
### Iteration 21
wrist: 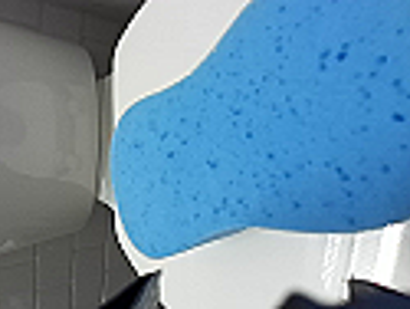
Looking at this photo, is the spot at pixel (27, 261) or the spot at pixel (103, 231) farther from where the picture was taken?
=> the spot at pixel (103, 231)
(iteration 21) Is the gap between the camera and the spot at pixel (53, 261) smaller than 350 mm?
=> no
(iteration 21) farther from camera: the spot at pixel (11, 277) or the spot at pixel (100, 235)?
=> the spot at pixel (100, 235)

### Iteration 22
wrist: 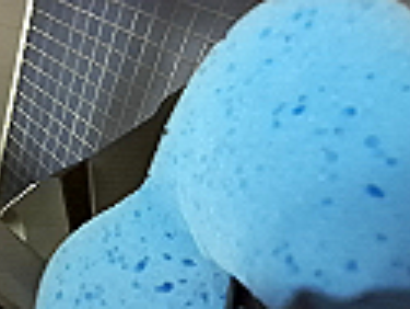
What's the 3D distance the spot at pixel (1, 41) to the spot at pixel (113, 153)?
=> approx. 748 mm
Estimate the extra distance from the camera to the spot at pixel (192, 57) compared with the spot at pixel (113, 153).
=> approx. 180 mm

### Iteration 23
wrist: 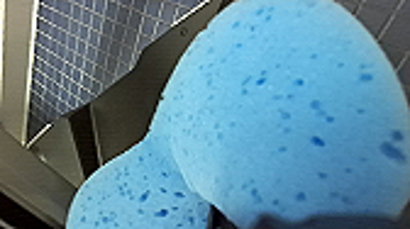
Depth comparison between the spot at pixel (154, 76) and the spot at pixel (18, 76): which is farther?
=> the spot at pixel (18, 76)
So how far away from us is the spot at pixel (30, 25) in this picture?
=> approx. 842 mm
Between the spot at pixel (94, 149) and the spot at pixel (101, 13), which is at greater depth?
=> the spot at pixel (101, 13)
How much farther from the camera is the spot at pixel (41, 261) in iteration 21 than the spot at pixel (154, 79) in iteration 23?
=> 365 mm

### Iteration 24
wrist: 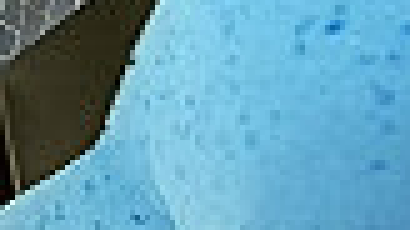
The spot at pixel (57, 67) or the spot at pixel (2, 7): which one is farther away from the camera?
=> the spot at pixel (2, 7)

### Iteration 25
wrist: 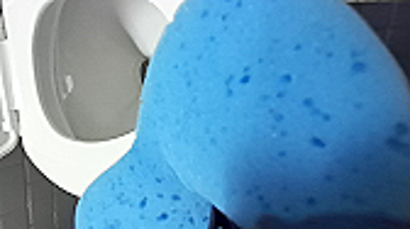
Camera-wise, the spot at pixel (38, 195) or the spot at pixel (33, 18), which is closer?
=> the spot at pixel (33, 18)
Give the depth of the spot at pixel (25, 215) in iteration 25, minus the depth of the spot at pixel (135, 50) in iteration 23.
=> 102 mm
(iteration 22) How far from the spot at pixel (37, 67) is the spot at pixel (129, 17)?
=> approx. 394 mm
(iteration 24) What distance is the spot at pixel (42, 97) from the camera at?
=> approx. 380 mm
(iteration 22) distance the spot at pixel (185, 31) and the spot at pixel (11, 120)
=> approx. 743 mm
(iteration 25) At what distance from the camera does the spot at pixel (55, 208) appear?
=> approx. 814 mm
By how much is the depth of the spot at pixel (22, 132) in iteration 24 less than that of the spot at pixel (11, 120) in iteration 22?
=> 594 mm
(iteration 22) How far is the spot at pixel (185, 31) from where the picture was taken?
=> approx. 600 mm
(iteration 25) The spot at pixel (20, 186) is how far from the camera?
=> approx. 706 mm
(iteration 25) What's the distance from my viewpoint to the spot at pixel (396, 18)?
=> approx. 419 mm
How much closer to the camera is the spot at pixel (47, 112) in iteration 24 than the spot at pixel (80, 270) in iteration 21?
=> 334 mm
